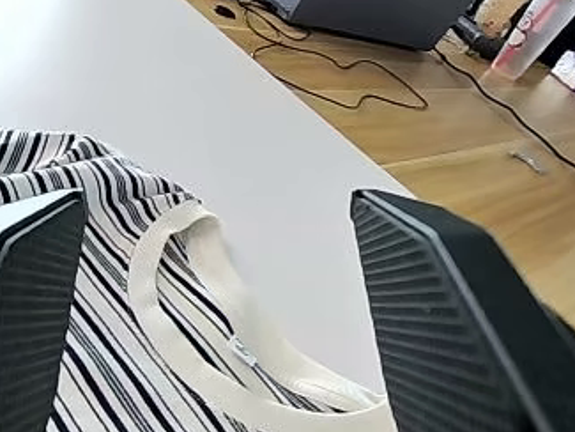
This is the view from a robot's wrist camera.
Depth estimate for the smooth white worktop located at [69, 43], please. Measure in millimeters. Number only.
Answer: 437
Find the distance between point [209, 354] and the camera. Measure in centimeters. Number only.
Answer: 25.8
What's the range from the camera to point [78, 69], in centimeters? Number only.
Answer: 41.0
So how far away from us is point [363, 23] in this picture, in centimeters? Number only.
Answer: 83.2
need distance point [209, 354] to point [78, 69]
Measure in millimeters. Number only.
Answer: 271
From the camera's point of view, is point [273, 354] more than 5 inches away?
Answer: yes
